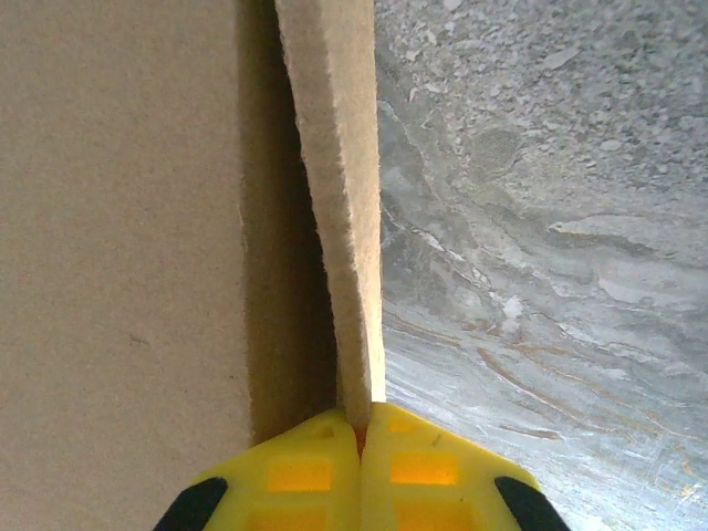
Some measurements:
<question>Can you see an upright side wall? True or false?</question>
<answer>true</answer>
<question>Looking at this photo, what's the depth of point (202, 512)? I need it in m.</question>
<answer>0.056 m</answer>
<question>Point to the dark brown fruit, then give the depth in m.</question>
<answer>The camera can't see the dark brown fruit from here.</answer>
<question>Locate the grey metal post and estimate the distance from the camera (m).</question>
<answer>I can't answer that: there isn't a grey metal post in the photo.</answer>
